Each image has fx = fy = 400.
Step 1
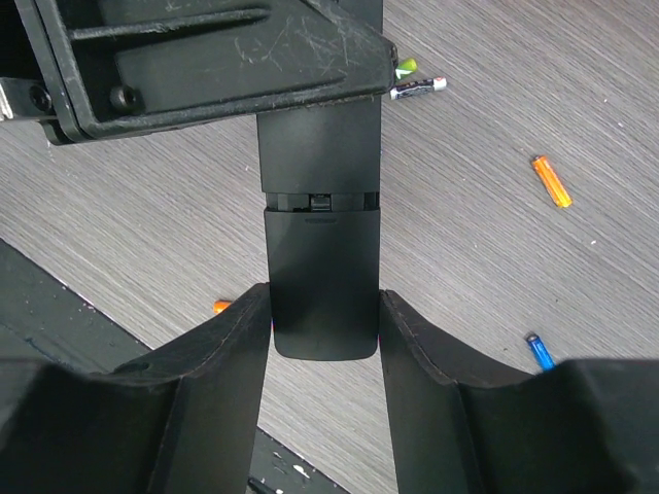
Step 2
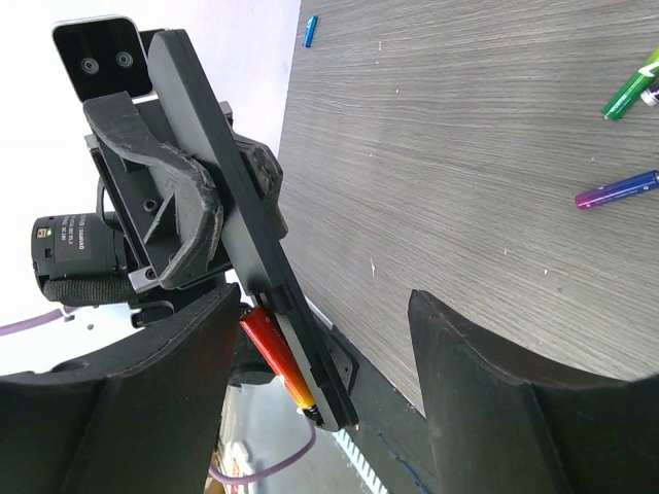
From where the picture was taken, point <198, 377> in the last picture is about 0.103 m away.
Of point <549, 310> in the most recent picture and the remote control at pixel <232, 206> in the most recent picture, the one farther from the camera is point <549, 310> in the most recent picture.
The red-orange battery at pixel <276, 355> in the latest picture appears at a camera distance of 0.148 m.
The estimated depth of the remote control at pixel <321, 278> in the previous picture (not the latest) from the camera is 0.138 m.
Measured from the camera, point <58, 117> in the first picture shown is 0.101 m away.
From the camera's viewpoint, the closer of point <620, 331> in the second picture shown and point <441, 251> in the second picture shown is point <620, 331> in the second picture shown.
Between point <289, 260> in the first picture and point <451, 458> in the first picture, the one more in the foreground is point <451, 458> in the first picture.
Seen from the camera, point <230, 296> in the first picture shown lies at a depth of 0.334 m.
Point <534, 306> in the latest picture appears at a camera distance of 0.280 m.
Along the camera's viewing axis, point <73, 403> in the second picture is 0.053 m out.
